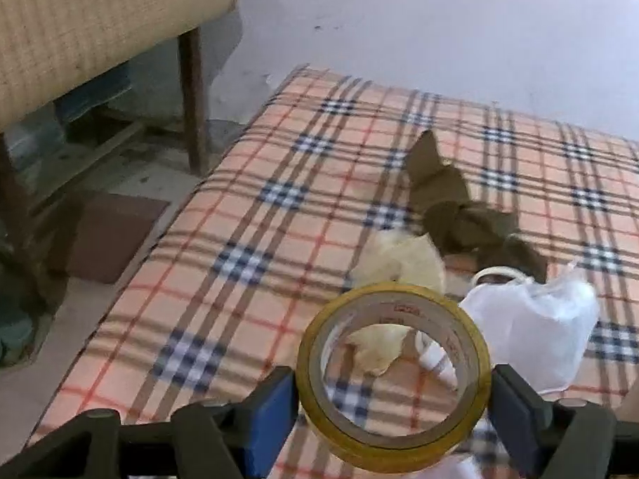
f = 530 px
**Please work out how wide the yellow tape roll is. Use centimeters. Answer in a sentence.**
My estimate is 5.4 centimeters.

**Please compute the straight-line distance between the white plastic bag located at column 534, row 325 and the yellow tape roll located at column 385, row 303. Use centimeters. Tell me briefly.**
Looks like 19.5 centimeters.

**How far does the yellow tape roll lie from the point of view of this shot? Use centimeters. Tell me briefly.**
Depth: 16.1 centimeters.

